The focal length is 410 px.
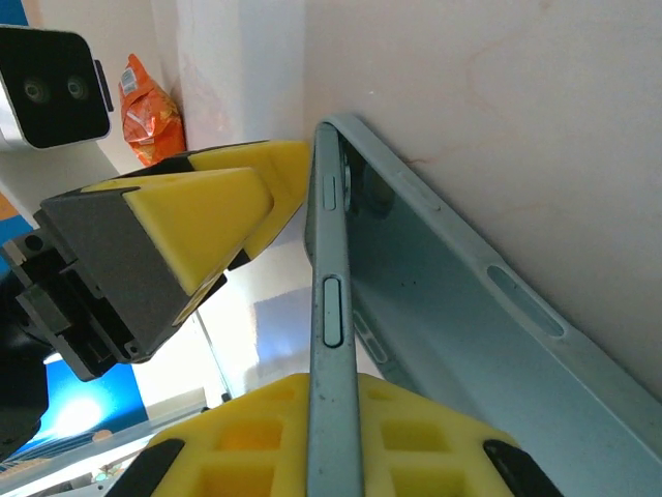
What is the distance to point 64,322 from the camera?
0.470 feet

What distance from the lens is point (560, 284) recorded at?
0.092 m

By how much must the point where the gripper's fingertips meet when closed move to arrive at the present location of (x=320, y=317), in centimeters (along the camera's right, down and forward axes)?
(-0.3, -2.0, -1.6)

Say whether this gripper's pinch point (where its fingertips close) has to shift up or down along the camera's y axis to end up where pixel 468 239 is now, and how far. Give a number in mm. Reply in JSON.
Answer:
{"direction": "up", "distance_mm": 36}

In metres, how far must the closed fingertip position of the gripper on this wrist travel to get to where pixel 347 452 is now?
0.035

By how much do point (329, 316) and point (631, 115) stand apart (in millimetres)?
66

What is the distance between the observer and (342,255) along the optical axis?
91 mm

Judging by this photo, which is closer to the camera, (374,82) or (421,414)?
(421,414)

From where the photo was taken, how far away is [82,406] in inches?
29.47

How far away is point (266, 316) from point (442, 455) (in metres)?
0.267

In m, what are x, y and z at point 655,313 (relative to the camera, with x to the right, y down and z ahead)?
(0.062, 0.012, 0.076)

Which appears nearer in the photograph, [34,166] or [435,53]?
[435,53]

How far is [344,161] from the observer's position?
0.431 feet

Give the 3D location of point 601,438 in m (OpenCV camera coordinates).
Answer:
(0.056, 0.039, 0.083)

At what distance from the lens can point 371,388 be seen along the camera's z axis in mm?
82

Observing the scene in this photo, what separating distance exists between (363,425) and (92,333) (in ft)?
0.414

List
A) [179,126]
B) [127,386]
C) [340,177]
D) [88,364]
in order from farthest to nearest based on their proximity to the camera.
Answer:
[127,386] > [179,126] > [88,364] > [340,177]

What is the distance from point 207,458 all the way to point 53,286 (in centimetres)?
11.5

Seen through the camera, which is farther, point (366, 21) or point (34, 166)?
point (34, 166)

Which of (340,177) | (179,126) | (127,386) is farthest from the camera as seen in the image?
(127,386)

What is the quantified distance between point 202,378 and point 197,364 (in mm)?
35

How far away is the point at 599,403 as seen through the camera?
0.081 m

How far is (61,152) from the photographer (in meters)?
0.172

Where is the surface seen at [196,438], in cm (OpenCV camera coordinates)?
(-2.1, 3.1, 6.5)

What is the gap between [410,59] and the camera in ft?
0.385

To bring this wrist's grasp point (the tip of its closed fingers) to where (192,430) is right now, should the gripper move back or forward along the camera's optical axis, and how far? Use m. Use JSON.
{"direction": "back", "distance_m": 0.027}

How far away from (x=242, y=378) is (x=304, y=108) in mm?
373
